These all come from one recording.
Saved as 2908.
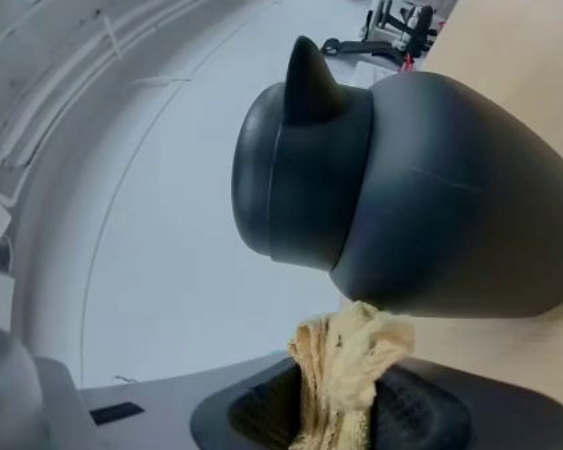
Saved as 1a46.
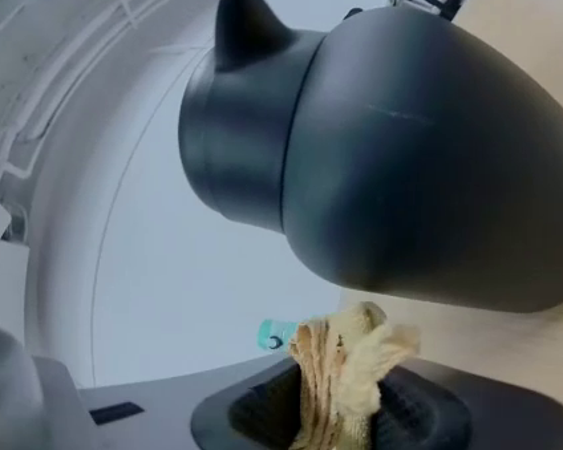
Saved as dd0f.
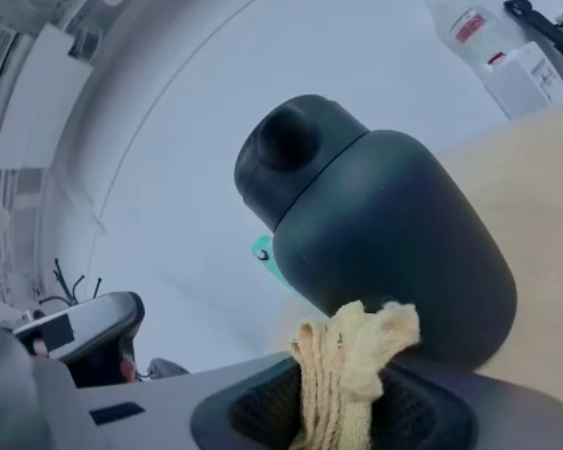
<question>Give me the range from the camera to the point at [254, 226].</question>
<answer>1.11 m</answer>
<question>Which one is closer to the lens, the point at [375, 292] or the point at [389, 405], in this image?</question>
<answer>the point at [389, 405]</answer>
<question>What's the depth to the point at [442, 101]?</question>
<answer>0.77 m</answer>
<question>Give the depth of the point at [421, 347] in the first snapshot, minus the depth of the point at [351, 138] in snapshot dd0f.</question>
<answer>0.14 m</answer>
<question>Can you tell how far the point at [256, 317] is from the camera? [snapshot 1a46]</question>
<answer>0.91 m</answer>
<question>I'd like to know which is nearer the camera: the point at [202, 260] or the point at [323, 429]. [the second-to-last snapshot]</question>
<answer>the point at [323, 429]</answer>
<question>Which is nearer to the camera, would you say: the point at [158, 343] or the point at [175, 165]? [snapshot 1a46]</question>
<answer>the point at [158, 343]</answer>
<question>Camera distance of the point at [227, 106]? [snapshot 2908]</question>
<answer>1.42 m</answer>
